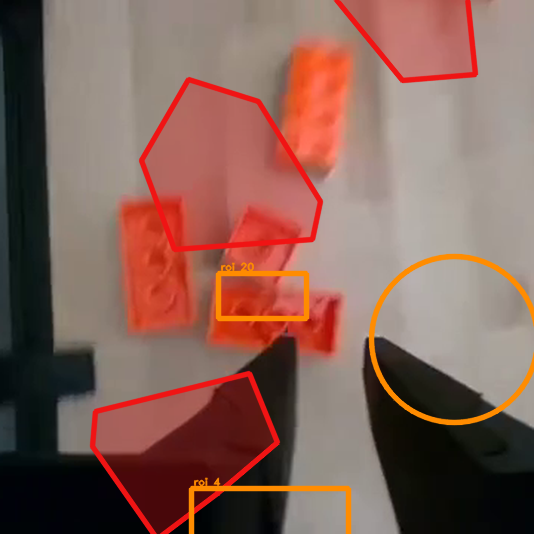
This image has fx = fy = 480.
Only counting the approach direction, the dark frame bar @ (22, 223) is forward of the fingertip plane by fourteen centimetres.
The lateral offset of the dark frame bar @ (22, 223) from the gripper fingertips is fifteen centimetres to the left.
